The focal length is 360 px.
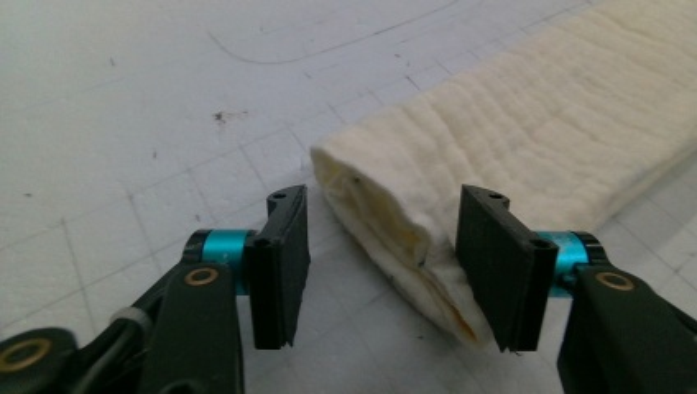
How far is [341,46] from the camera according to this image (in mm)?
167

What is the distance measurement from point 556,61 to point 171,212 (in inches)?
7.03

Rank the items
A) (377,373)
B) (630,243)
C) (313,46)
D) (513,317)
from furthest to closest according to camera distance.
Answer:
(313,46) > (630,243) > (377,373) > (513,317)

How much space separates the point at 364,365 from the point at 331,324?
1.4cm

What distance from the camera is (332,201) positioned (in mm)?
101

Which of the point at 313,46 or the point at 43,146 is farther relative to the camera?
the point at 313,46

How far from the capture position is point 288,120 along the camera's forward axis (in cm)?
14.0

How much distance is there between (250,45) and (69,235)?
0.349ft

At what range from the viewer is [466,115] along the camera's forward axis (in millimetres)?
125

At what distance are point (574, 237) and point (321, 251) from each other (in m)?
0.07

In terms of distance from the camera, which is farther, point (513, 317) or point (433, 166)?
point (433, 166)

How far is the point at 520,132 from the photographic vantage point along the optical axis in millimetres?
129

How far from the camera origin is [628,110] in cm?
14.8

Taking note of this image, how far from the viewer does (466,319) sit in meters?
0.09

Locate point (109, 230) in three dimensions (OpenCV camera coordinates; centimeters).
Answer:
(-7.4, 1.0, 11.0)

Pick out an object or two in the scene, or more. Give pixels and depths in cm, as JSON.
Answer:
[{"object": "cloth", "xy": [526, 140], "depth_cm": 12.6}]

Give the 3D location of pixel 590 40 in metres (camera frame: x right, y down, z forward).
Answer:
(0.122, -0.079, 0.178)

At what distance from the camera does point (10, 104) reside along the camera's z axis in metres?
0.13
